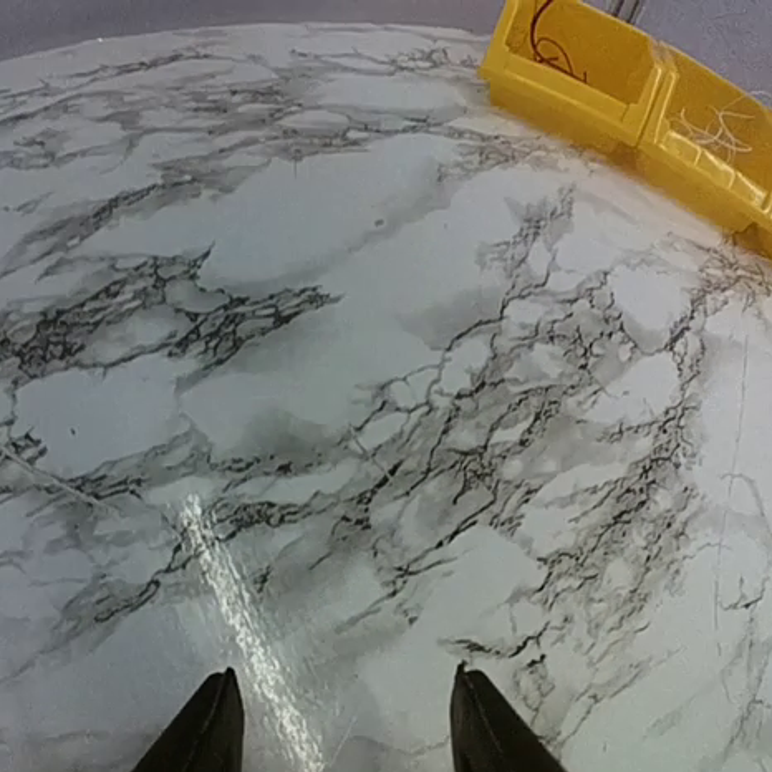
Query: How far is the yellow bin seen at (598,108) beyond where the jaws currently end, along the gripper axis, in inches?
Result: The yellow bin seen at (598,108): 12.2 inches.
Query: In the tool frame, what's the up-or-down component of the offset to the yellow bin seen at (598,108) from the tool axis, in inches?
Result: Roughly 5.6 inches up.
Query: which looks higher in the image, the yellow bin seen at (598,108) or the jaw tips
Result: In the image, the yellow bin seen at (598,108) appears higher than the jaw tips.
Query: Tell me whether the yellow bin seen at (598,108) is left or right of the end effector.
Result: Right, no doubt.
